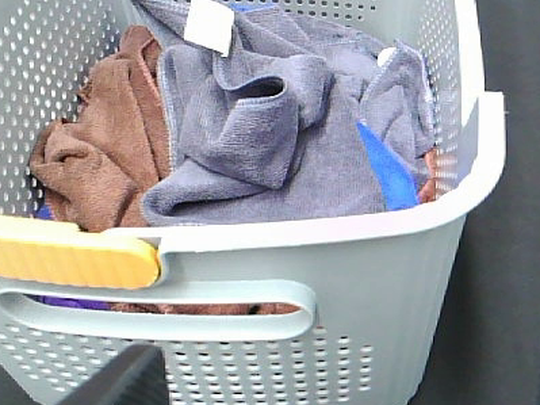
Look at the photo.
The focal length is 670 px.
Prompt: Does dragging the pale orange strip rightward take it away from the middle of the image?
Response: No.

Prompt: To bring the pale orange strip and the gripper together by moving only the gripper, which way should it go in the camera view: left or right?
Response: Left.

